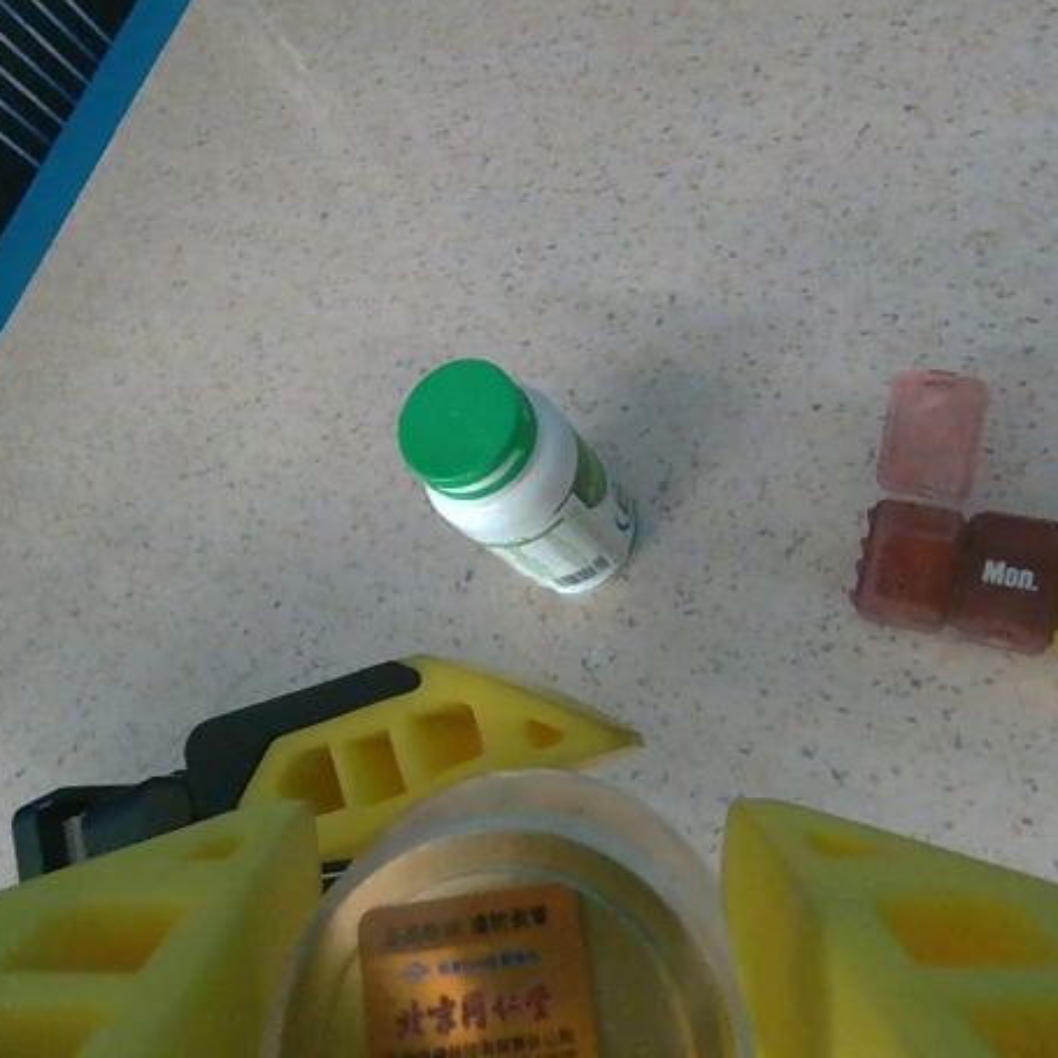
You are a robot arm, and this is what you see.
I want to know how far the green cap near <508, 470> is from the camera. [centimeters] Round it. About 26cm.
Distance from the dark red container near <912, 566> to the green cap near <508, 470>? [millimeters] About 129mm.
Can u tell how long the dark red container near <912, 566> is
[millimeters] About 39mm.
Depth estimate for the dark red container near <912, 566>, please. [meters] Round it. About 0.28m.
